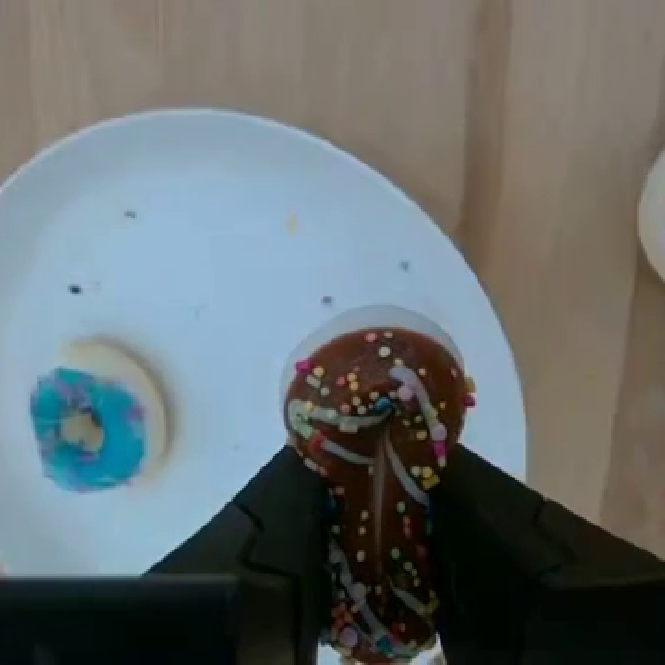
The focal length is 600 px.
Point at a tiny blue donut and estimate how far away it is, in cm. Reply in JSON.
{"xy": [85, 412], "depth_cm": 19.1}
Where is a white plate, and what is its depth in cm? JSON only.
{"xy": [196, 213], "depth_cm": 18.3}
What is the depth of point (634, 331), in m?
0.164
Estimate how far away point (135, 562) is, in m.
0.221
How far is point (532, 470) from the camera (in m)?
0.180
